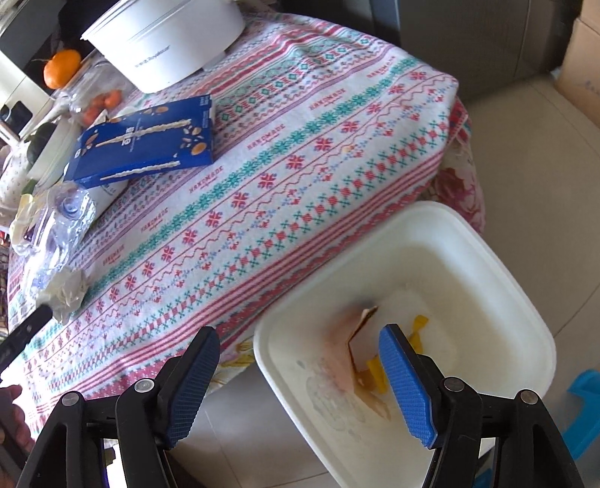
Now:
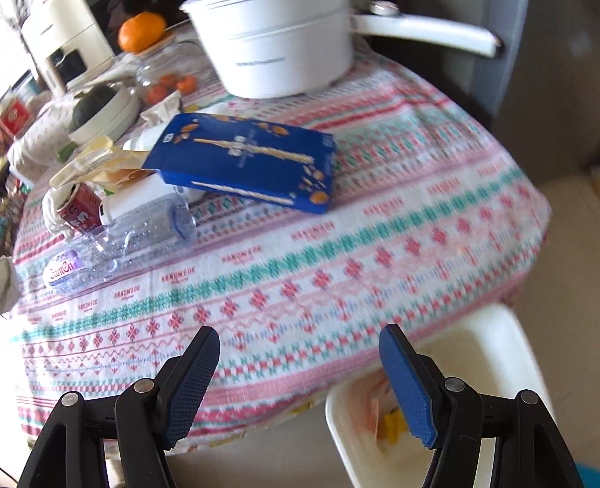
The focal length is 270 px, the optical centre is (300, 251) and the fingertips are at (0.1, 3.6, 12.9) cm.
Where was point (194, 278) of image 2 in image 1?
[124, 253]
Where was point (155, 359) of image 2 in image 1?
[104, 332]
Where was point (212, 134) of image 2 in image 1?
[108, 136]
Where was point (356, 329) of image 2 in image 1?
[242, 255]
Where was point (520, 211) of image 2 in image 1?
[414, 94]
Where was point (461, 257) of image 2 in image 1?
[345, 155]
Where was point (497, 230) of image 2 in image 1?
[387, 118]
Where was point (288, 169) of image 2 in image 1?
[170, 136]
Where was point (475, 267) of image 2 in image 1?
[362, 159]
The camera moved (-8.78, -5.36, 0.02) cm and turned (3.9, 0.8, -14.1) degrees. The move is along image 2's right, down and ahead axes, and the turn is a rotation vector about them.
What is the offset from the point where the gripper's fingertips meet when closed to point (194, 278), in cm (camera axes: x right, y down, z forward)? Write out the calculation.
Same point in image 1: (124, 253)
Lens distortion: too large to triangulate
Depth ≈ 24.1 cm
Right of the camera ≈ -10.0 cm
Down from the camera ≈ 2.6 cm
From the fingertips = (right, down, depth) - fingertips = (-10.0, 2.6, 24.1) - (0.1, 3.6, 12.9) = (-10.1, -1.0, 11.2) cm
Between the fingers? no
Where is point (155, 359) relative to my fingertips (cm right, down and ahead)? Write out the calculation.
Same point in image 1: (104, 332)
Lens distortion: too large to triangulate
Depth ≈ 21.0 cm
Right of the camera ≈ -13.4 cm
Down from the camera ≈ 10.0 cm
From the fingertips = (right, down, depth) - fingertips = (-13.4, 10.0, 21.0) - (0.1, 3.6, 12.9) = (-13.5, 6.4, 8.1) cm
Between the fingers? no
